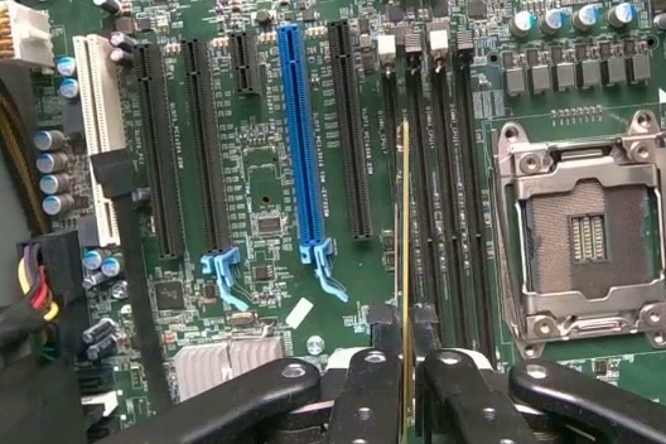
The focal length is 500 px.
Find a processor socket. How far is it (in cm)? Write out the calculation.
Position in the image: (585, 206)
Endpoints: (581, 140), (598, 335)
Apparent span = √((598 − 581)² + (335 − 140)²) = 196 px
Real span ≈ 8.3 cm
Depth = focal length × real span ÷ apparent span = 500 × 8.3 ÷ 196 = 21.2 cm
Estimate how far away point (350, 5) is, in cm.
20.8
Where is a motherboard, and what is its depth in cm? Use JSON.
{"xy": [261, 68], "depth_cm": 21.0}
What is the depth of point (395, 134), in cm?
20.9
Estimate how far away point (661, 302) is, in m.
0.207
